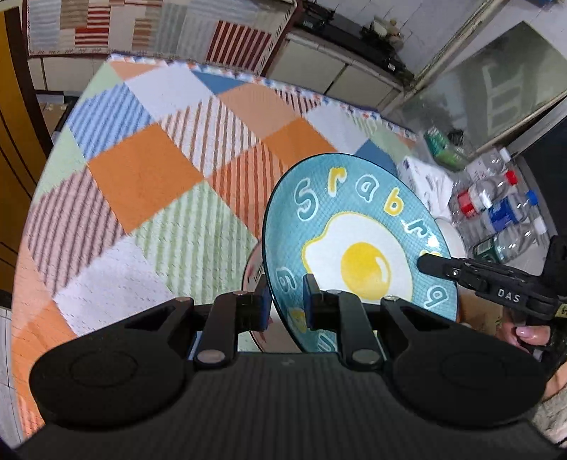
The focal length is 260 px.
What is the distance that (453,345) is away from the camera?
56 millimetres

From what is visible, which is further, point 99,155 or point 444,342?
point 99,155

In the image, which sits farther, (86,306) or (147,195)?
(147,195)

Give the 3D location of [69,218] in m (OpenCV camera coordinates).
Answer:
(-0.259, 0.000, 0.236)

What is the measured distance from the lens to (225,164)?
36.4 cm

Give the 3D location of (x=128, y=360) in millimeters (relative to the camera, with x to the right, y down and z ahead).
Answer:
(-41, 36, 52)

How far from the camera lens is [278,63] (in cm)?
113.7

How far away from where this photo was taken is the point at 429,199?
1.484ft

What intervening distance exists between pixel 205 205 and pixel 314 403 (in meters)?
0.30

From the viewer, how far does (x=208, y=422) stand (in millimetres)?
38

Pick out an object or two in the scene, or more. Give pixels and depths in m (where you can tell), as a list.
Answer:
- pale plate [252, 280]
- patchwork tablecloth [142, 177]: 0.301 m
- blue plate [361, 230]: 0.205 m
- white box [422, 180]: 0.473 m

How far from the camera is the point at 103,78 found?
33.3cm

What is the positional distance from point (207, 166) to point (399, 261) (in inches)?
10.70

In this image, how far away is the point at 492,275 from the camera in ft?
0.52

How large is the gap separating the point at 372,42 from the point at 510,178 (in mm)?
1202

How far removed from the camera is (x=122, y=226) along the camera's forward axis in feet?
0.87

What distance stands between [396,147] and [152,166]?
0.53m

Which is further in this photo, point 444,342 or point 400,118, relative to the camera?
point 400,118
